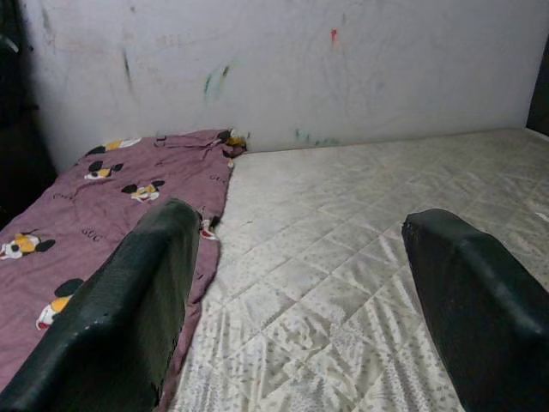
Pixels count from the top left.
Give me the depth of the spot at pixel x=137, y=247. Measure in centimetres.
around 7.0 cm
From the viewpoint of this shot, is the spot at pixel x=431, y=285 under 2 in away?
no
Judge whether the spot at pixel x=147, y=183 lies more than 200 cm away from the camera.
no
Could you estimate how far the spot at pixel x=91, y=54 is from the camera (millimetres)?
around 1200 mm
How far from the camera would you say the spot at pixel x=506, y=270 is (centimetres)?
around 6.7 cm
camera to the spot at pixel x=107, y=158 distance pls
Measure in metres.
around 1.237 m
